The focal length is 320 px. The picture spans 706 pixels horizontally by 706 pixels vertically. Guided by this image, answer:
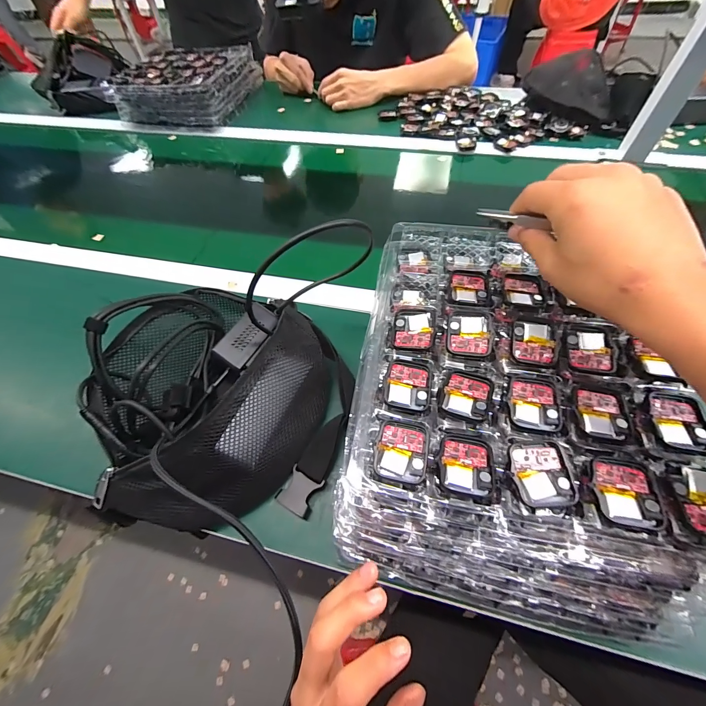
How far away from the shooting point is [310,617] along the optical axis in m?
0.599

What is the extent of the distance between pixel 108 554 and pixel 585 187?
1280mm

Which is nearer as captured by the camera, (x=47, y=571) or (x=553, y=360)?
(x=553, y=360)

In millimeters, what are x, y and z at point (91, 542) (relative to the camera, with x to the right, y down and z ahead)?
(-754, 548, 932)

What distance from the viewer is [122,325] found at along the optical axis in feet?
1.124

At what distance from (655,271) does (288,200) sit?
1.847 meters

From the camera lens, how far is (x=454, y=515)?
0.760 ft

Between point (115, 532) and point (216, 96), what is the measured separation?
1.173 metres

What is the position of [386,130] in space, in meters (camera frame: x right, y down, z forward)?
(0.076, -0.512, 0.745)

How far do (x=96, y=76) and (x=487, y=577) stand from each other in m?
1.299

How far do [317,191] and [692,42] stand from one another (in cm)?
91.4

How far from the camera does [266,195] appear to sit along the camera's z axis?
174.2 cm

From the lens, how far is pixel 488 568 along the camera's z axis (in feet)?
0.820

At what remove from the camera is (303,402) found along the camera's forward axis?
349mm

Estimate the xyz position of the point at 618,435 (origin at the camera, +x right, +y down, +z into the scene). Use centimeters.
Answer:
(19.4, 6.0, 23.7)

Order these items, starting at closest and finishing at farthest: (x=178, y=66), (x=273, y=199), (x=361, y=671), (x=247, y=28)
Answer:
1. (x=361, y=671)
2. (x=178, y=66)
3. (x=247, y=28)
4. (x=273, y=199)

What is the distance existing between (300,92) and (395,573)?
103.9cm

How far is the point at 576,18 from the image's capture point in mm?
1874

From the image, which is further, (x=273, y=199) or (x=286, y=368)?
(x=273, y=199)

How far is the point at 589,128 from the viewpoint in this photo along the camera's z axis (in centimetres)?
66.9

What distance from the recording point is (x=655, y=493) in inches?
8.28

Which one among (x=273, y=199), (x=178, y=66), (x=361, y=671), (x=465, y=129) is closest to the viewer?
(x=361, y=671)
